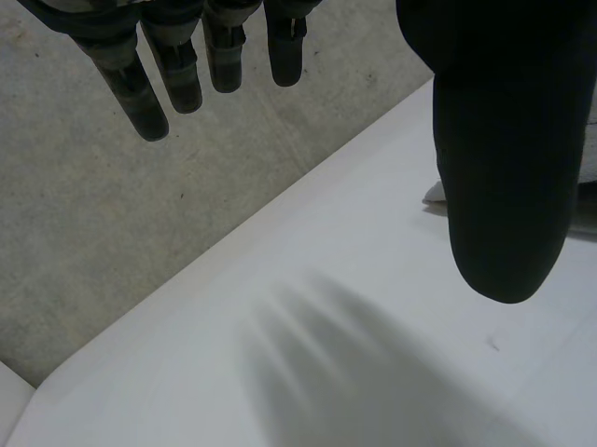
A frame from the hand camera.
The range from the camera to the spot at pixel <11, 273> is 0.54 meters.
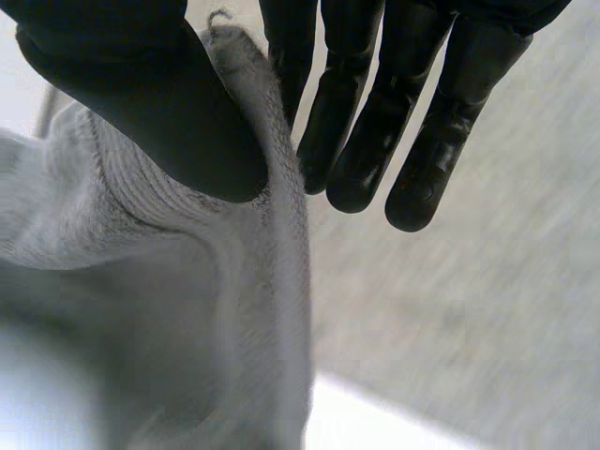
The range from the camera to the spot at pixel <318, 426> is 0.47 meters.
